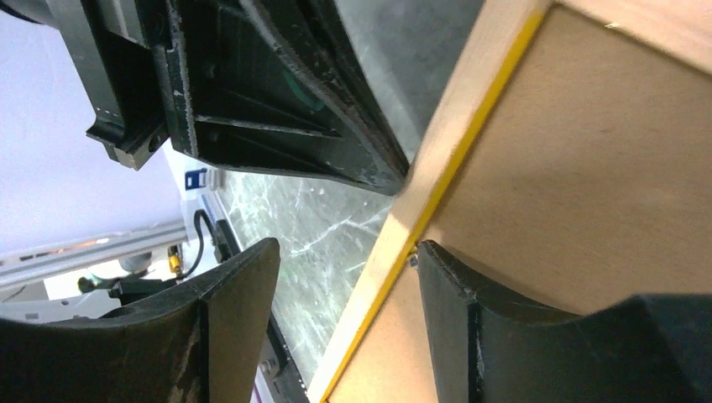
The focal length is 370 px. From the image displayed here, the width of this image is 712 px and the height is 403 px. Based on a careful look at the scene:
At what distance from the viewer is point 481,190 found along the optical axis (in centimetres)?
13.0

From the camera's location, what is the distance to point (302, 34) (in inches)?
4.02

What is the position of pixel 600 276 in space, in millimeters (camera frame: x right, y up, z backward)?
(69, -22, -105)

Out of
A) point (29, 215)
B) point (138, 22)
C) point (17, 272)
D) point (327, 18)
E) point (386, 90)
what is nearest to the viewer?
point (138, 22)

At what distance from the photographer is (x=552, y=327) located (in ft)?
0.138

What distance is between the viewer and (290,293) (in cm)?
34.1

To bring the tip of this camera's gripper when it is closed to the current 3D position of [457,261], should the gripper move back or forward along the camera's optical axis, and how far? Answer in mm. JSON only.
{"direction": "back", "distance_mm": 38}

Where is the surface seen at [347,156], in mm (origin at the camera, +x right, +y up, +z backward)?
(-6, 16, -138)

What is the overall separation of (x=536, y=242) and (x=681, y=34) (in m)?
0.065

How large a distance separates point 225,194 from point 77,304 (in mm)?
182

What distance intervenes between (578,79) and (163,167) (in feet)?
2.104

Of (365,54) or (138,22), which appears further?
(365,54)

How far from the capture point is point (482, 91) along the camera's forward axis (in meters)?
0.112

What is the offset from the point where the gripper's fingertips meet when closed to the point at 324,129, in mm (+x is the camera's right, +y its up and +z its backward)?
(-8, 43, 21)

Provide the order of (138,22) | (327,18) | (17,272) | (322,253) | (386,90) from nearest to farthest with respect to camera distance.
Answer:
1. (138,22)
2. (327,18)
3. (386,90)
4. (322,253)
5. (17,272)

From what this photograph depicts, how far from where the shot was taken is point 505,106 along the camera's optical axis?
0.379 feet

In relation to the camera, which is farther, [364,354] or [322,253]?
[322,253]

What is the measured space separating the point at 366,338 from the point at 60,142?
50.5cm

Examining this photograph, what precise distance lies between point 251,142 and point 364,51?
0.078 meters

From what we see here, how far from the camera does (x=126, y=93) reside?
0.353 ft

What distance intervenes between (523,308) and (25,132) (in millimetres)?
593

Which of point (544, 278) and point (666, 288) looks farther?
point (544, 278)

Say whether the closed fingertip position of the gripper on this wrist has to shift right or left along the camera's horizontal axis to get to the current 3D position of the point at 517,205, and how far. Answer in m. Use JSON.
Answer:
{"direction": "right", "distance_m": 0.057}

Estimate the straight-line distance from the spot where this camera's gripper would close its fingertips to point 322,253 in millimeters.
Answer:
123

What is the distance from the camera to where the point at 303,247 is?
29.4cm

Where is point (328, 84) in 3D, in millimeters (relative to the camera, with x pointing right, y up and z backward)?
(-10, 35, -111)

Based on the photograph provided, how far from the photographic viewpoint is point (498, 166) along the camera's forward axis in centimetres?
12.3
